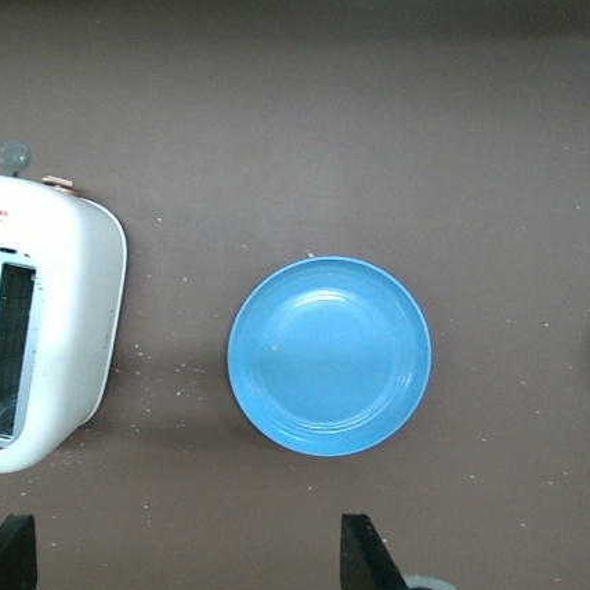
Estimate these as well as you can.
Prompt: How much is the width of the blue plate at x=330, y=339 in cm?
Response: 19.7cm

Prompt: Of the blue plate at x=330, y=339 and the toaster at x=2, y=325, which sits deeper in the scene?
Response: the blue plate

